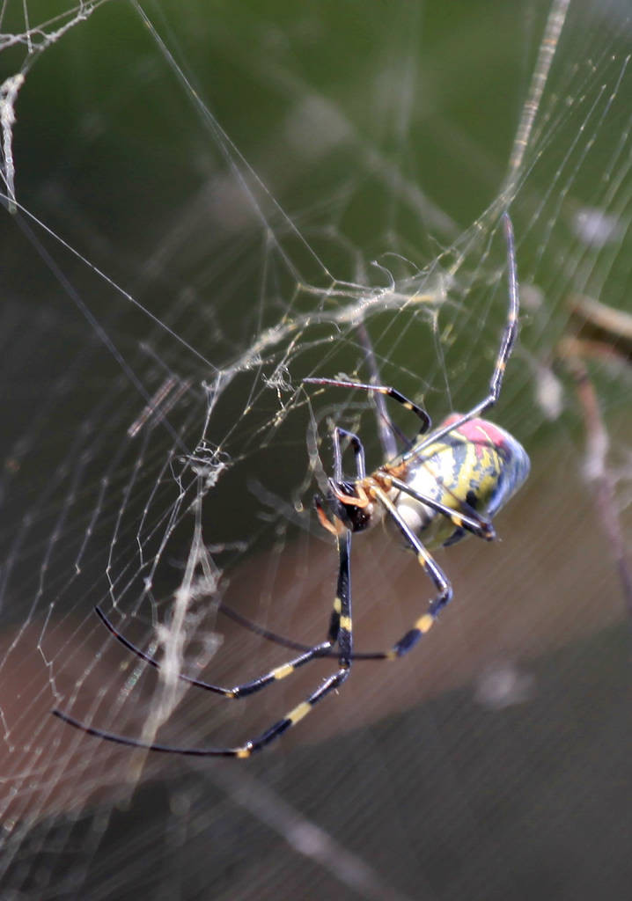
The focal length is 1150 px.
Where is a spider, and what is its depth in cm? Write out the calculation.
Pixel: (400, 496)
Endpoints: (192, 753), (517, 275)
Size in the image = √((517 - 192)² + (753 - 275)²) = 578 px
Physical size ≈ 7.2 cm
Distance from the camera = focal length · physical size / size in the image = 1150 · 7.2 / 578 = 14.3 cm
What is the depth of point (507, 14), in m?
0.177
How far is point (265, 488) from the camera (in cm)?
17.1
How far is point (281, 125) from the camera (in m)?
0.166
